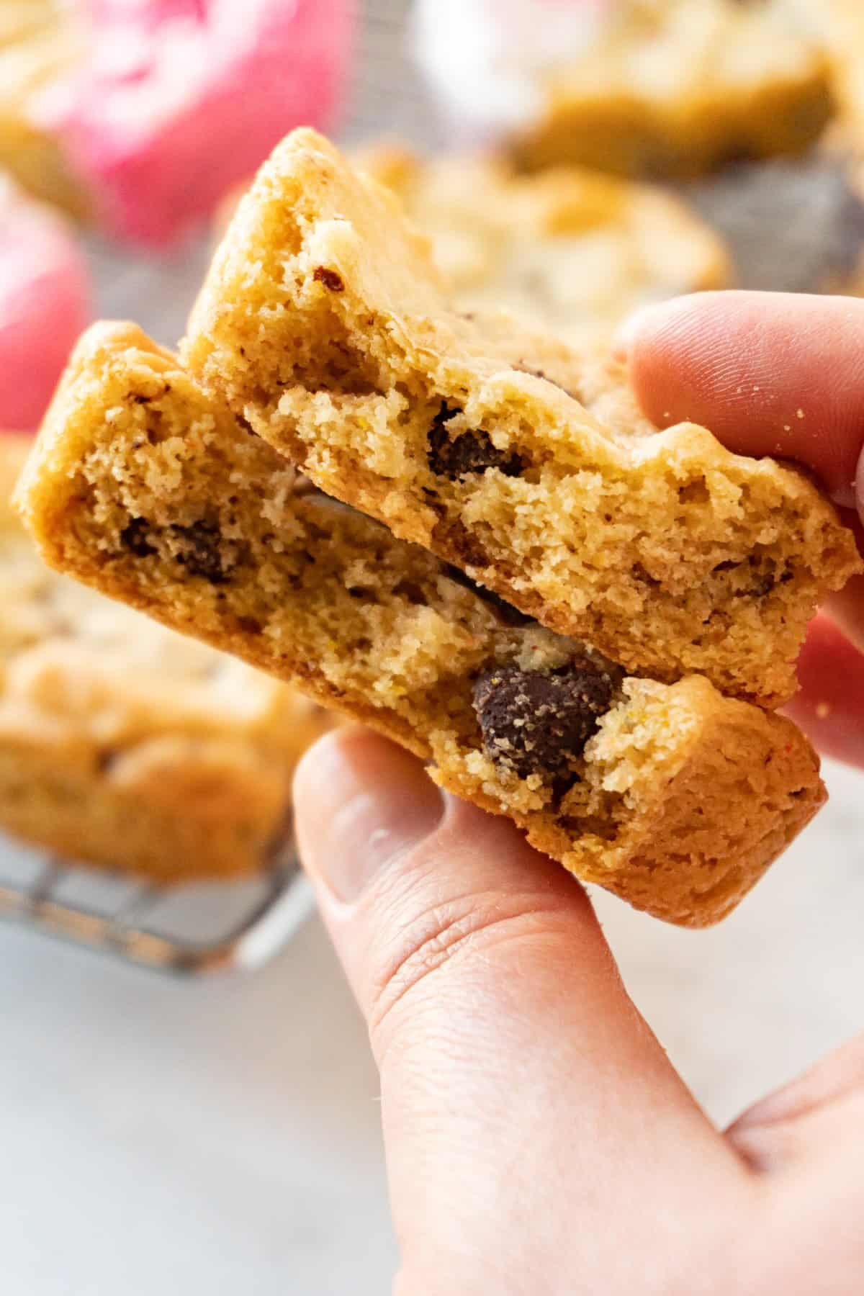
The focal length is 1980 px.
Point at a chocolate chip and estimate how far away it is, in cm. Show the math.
Location: (541, 714)
Opposite edges: (483, 735), (613, 688)
Size in the image = sqrt((613 - 483)^2 + (735 - 688)^2) = 138 px
Physical size: about 1.2 cm
Depth = focal length * physical size / size in the image = 1980 * 1.2 / 138 = 17.2 cm
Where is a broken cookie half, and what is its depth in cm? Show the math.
Location: (407, 643)
Opposite edges: (45, 429), (770, 857)
Size in the image = sqrt((770 - 45)^2 + (857 - 429)^2) = 842 px
Physical size: about 7.7 cm
Depth = focal length * physical size / size in the image = 1980 * 7.7 / 842 = 18.1 cm
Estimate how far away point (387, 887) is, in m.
0.188
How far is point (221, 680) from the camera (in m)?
0.270
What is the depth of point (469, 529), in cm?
17.6
